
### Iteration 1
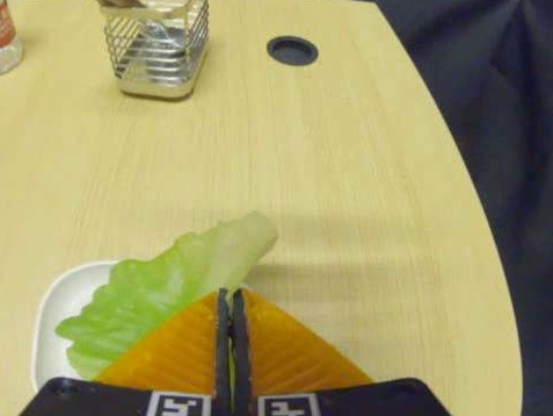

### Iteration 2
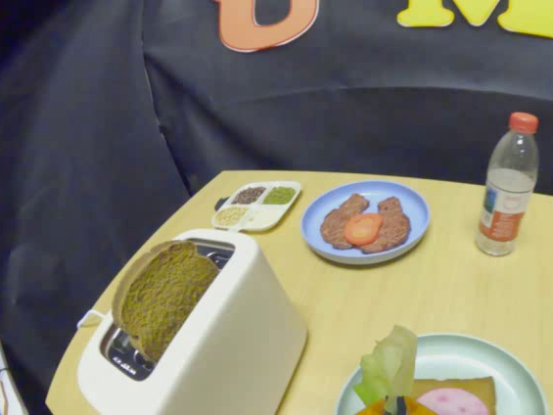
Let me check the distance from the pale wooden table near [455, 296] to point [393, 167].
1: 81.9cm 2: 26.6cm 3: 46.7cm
3
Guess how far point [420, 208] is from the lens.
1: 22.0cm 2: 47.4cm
2
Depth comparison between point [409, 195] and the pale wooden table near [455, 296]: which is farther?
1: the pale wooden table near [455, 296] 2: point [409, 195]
2
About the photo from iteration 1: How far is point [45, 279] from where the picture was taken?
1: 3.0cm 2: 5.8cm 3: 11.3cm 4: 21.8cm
4
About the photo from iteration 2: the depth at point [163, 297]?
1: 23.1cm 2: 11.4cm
1
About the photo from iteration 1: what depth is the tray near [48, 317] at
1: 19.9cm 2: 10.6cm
1
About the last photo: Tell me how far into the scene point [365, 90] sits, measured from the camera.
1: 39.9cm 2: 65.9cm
2
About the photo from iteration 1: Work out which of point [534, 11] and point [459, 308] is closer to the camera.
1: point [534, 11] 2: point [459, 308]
2
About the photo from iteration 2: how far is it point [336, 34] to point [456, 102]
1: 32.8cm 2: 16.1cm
1
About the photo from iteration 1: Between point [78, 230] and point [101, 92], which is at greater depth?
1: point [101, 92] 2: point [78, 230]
1
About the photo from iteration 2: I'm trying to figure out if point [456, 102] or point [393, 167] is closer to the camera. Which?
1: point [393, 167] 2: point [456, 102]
2
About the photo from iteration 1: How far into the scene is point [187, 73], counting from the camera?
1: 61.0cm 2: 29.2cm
2
